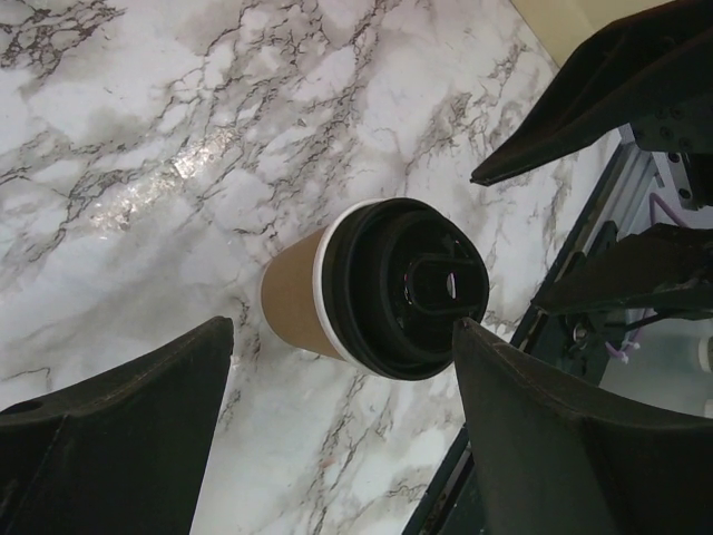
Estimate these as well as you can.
how far the cup near (292, 294) from gripper fingers
Use a full sentence.

From the end effector fingertips to the cup near (292, 294) it is 7.2 centimeters.

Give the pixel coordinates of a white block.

No white block in view, so I can't say.

